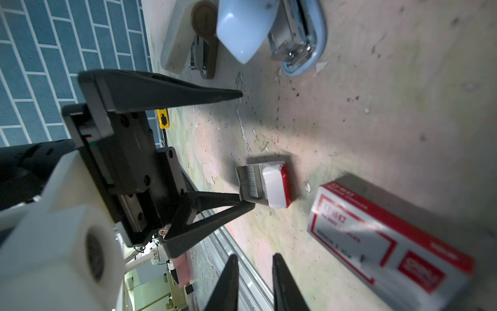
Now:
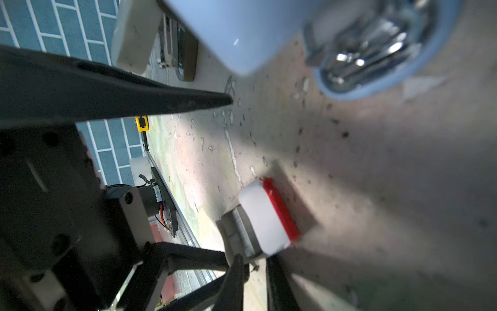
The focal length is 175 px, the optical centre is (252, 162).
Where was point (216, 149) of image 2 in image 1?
[229, 125]
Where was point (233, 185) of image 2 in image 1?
[241, 148]
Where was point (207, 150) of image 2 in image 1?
[223, 128]
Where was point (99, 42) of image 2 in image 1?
[126, 54]
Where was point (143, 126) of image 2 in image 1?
[164, 123]
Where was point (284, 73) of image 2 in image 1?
[269, 66]
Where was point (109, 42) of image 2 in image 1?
[134, 53]
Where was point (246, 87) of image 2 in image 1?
[249, 77]
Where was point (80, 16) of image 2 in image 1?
[112, 33]
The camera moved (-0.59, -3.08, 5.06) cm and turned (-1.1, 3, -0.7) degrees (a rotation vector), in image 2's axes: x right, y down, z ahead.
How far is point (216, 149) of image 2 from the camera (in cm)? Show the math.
Match in image 1: (229, 125)
Lens distortion: small
Corrected for the turn = (229, 125) rotated by (1.1, -3, 0.7) degrees = (220, 121)
Disparity in y = 121 - 149 = -28 px
Pixels from centre = 121 - 162 = -41 px
Depth = (focal length · move down - pixels from centre · move ahead) / disparity = (175 · (-3.08) - (-41) · 5.06) / (-28) = (-539 - (-207.46)) / (-28) = -331.54 / (-28) = 11.8 cm
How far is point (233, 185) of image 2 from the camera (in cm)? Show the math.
Match in image 1: (241, 148)
Lens distortion: small
Corrected for the turn = (241, 148) rotated by (1.1, -3, 0.7) degrees = (232, 144)
Disparity in y = 144 - 185 = -41 px
Pixels from centre = 144 - 162 = -18 px
Depth = (focal length · move down - pixels from centre · move ahead) / disparity = (175 · (-3.08) - (-18) · 5.06) / (-41) = (-539 - (-91.08)) / (-41) = -447.92 / (-41) = 10.9 cm
